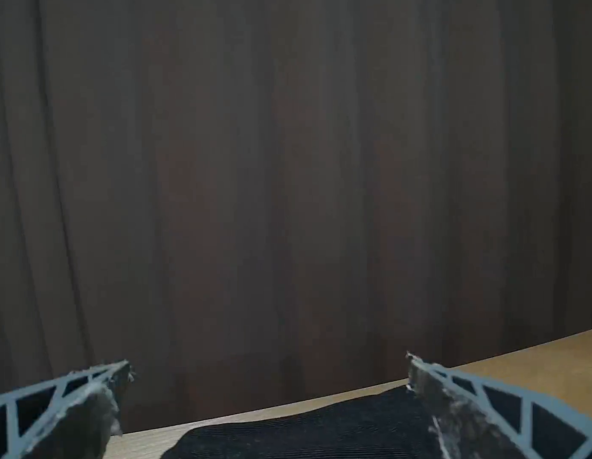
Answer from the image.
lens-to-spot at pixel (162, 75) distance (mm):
805
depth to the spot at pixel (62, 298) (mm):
792
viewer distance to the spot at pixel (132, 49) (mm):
782
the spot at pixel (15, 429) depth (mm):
70
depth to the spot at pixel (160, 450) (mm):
341
